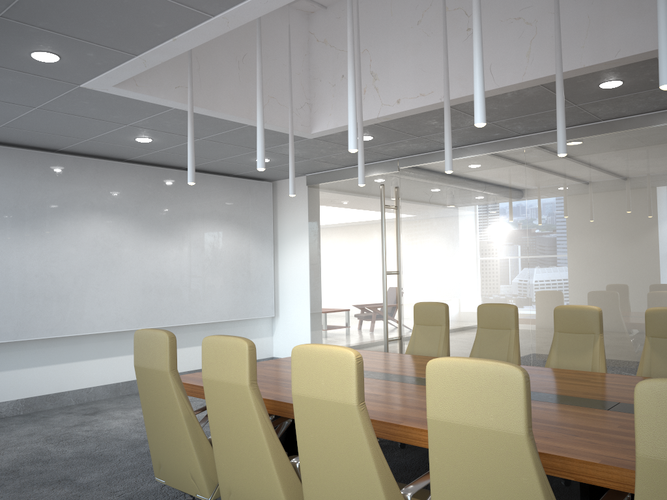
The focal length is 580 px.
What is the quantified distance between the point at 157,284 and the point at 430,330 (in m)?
4.50

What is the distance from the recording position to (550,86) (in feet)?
18.2

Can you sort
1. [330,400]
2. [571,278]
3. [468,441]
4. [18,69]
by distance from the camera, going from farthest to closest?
[571,278] → [18,69] → [330,400] → [468,441]

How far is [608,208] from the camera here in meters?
6.89

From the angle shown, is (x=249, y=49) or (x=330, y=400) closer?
(x=330, y=400)

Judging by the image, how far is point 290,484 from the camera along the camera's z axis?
10.8 ft

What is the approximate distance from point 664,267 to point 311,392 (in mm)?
5295

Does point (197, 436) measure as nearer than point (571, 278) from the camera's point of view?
Yes

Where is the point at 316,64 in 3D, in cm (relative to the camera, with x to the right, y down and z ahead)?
(-21, -229, 713)

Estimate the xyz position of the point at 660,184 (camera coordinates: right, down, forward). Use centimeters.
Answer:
(369, -74, 652)

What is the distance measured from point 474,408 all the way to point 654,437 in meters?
0.63

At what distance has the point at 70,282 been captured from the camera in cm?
786

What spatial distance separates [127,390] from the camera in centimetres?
862

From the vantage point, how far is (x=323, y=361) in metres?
2.81

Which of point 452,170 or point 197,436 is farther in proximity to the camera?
point 452,170

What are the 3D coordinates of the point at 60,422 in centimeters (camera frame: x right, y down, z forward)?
(-334, 211, 707)

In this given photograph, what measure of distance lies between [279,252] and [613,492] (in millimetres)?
8527

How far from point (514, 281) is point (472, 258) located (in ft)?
2.23

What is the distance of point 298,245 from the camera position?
10433 millimetres

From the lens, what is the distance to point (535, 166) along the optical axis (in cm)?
749

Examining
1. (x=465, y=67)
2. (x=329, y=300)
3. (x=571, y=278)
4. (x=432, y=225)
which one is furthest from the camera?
(x=329, y=300)

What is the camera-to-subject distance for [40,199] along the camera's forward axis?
7.62 m

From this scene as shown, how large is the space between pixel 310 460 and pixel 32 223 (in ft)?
20.0
